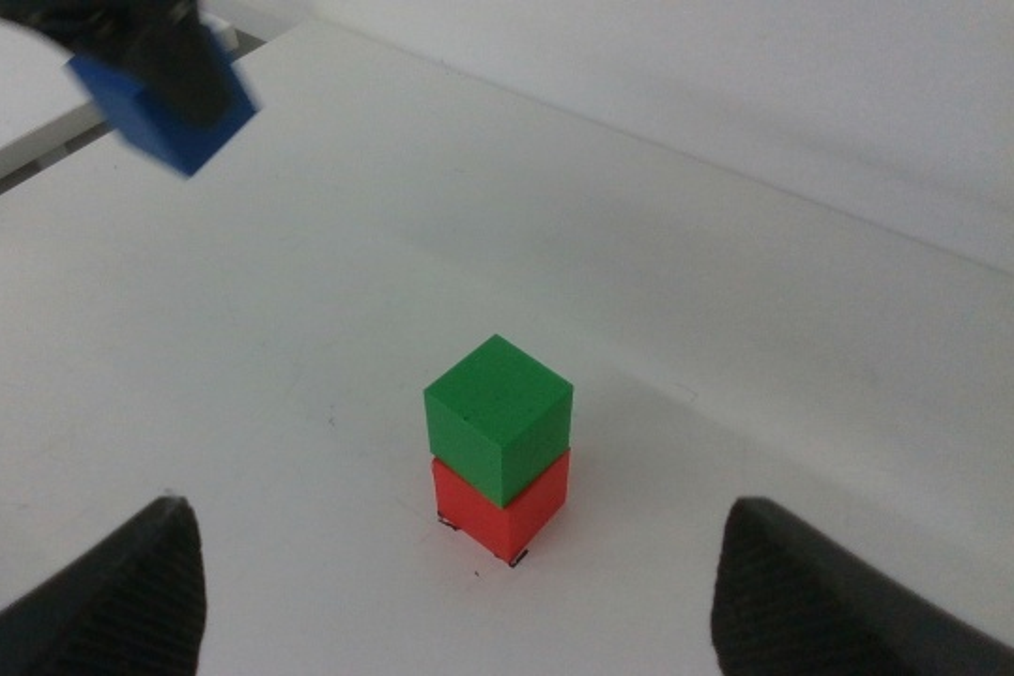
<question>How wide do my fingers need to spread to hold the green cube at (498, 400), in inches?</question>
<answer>2.7 in.</answer>
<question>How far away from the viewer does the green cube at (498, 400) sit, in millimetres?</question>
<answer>386 mm.</answer>
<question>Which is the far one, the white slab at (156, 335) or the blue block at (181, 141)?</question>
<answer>The white slab.</answer>
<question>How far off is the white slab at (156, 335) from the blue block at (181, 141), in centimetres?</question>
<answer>25.6 cm.</answer>
